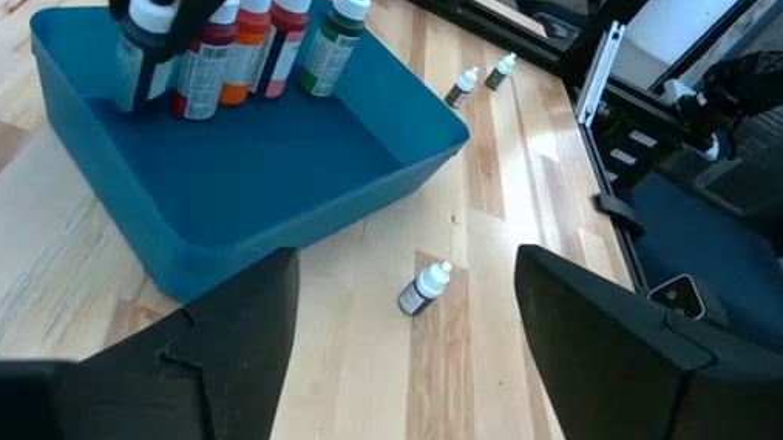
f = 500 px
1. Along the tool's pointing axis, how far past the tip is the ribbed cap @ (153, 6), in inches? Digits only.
7.6
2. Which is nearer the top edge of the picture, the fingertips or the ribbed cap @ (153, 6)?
the ribbed cap @ (153, 6)
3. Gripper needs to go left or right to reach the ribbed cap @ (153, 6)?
left
